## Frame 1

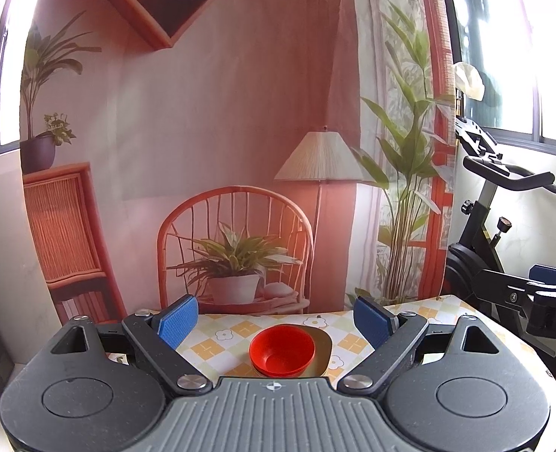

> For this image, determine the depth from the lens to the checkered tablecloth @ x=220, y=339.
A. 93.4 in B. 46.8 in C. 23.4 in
C
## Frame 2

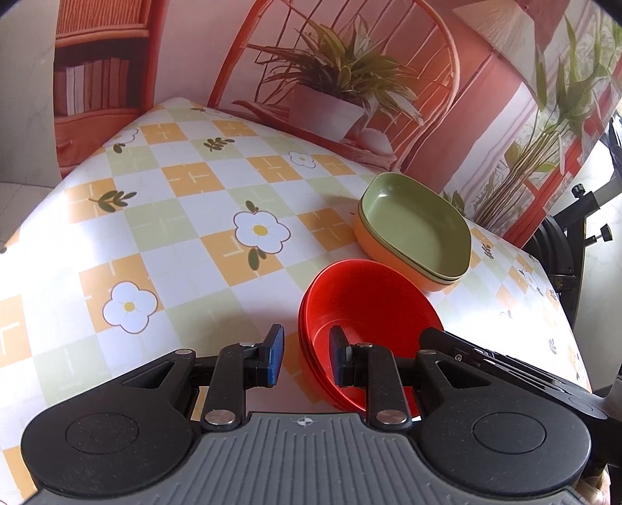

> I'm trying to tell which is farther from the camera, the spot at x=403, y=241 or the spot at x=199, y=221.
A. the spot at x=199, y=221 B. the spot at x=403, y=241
B
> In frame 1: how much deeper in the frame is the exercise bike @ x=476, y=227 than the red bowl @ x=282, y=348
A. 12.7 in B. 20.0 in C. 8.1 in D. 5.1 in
A
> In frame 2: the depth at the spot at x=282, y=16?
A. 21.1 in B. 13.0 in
B
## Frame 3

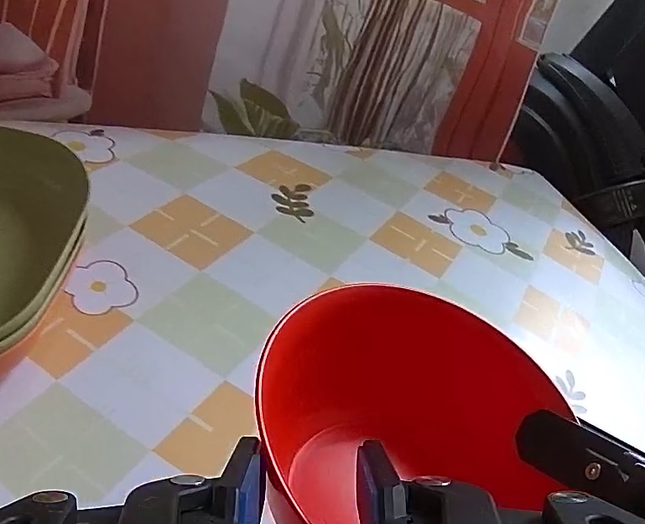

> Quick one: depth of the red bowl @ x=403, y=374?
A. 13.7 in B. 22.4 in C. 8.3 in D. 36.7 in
C
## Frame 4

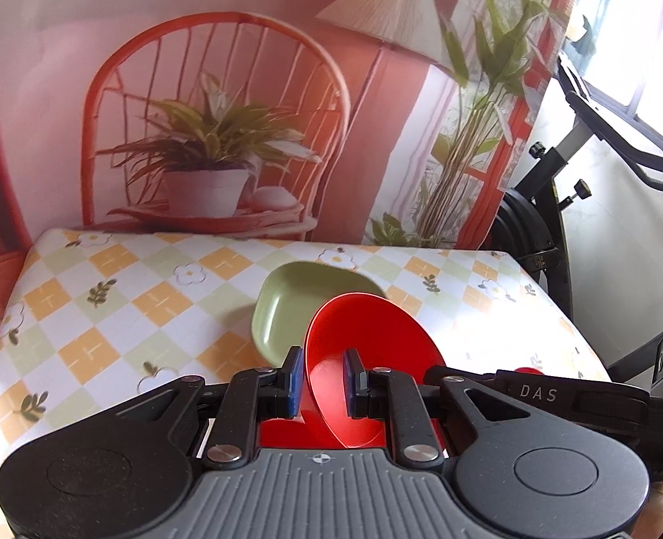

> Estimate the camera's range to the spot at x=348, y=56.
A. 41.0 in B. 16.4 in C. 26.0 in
B
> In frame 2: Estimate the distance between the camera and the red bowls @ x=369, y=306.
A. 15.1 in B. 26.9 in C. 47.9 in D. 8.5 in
D
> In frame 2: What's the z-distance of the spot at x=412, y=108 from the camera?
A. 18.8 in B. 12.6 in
A
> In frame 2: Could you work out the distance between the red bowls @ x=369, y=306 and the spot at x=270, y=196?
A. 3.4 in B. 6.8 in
B
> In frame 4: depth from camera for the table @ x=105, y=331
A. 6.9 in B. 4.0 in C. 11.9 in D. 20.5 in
C
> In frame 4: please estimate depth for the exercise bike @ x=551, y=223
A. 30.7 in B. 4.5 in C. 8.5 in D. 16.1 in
A
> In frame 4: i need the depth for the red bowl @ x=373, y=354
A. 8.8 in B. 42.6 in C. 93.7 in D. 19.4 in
A
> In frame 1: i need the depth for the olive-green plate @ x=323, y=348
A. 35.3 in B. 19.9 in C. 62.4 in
B
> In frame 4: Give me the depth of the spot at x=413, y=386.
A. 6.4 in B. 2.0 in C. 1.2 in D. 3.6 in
D
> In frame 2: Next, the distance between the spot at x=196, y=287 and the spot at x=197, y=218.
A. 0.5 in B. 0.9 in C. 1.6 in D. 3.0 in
D
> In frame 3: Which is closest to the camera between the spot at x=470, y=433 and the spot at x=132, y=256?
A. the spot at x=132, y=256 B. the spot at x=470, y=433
B
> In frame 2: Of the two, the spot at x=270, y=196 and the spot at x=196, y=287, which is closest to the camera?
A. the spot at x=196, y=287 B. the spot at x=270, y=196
A
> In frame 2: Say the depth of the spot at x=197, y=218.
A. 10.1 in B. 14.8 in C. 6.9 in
A
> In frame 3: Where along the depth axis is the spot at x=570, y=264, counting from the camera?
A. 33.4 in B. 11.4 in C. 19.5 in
C
